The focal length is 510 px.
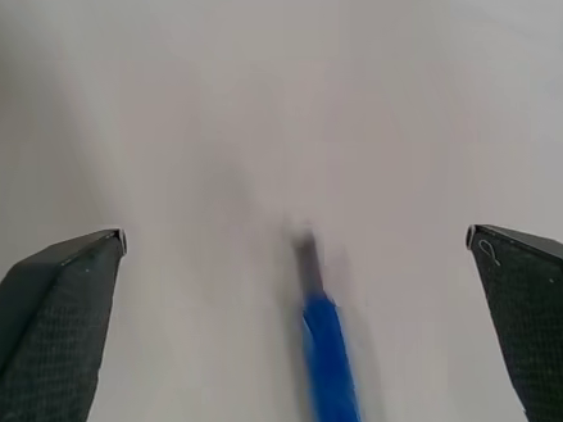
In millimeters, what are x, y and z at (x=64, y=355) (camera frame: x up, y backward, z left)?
(-21, -73, 31)

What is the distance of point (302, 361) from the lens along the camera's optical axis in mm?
178

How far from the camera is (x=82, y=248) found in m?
0.083

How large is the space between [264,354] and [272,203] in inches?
2.41

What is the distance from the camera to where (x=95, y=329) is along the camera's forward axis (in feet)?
0.285

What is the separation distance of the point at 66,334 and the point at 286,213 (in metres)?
0.137

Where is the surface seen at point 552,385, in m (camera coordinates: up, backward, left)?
(-0.026, -0.075, -0.040)

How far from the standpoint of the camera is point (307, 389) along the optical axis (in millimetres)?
174

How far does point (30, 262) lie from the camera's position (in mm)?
77

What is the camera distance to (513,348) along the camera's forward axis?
8.7 cm

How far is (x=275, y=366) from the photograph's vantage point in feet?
0.576

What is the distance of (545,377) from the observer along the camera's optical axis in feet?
0.250

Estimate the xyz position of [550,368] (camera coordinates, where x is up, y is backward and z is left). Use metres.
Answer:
(-0.023, -0.075, -0.040)

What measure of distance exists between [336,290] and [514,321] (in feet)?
0.351

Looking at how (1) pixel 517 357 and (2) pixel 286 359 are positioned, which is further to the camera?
(2) pixel 286 359

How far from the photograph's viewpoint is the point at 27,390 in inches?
2.43

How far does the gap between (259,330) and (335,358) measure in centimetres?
2.8

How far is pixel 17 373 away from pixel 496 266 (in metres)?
0.079

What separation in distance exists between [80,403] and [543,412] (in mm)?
71
